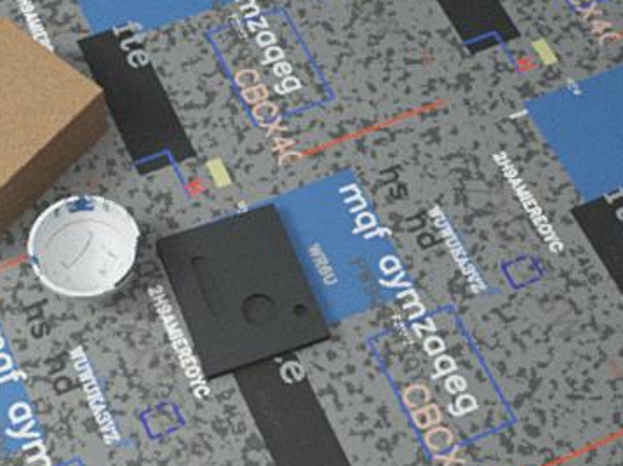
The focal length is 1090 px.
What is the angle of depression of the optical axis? roughly 63°
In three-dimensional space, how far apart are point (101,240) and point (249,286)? roughly 14 centimeters
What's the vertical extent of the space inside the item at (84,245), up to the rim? roughly 5 centimeters
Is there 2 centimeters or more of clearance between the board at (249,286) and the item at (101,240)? yes
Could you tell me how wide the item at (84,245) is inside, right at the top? roughly 9 centimeters
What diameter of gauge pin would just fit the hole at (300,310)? roughly 1 centimeter
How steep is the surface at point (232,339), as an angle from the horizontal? roughly 0°
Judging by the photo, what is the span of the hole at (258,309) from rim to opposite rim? roughly 3 centimeters
